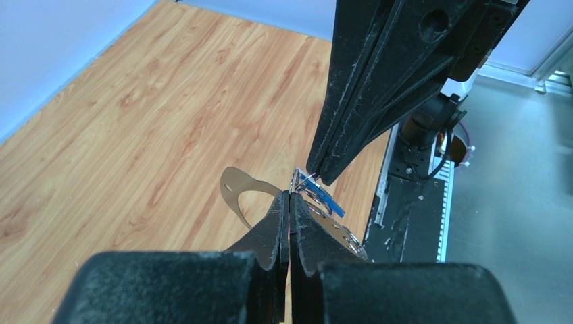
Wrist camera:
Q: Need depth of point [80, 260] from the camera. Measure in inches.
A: It's about 17.9 in away.
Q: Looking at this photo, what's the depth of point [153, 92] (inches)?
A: It's 25.2 in away.
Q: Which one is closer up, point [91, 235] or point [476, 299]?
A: Going with point [476, 299].
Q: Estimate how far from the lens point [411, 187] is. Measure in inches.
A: I'd say 20.8 in.
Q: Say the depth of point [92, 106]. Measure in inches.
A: It's about 24.2 in away.
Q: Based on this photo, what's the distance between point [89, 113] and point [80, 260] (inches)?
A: About 12.4 in, straight-line.
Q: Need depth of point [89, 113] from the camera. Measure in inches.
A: The depth is 23.9 in.
